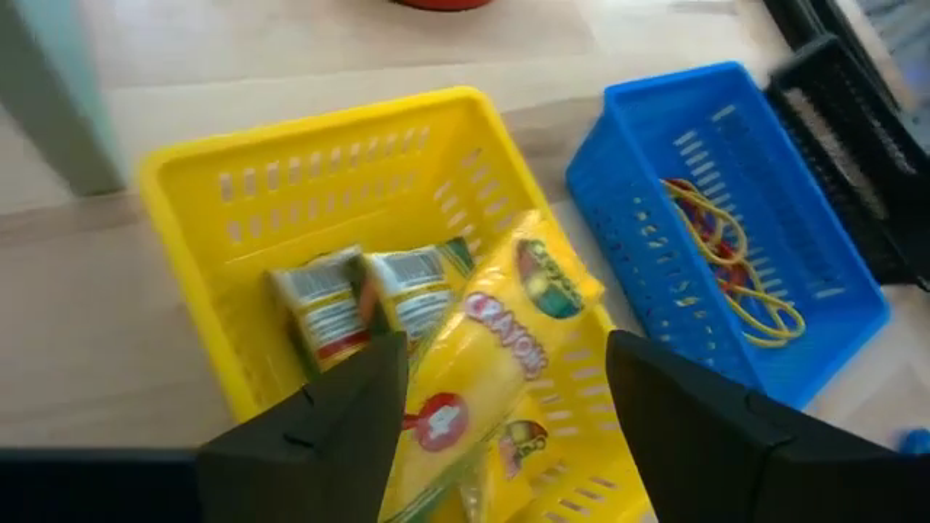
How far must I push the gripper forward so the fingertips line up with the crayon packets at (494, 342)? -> 1.3 cm
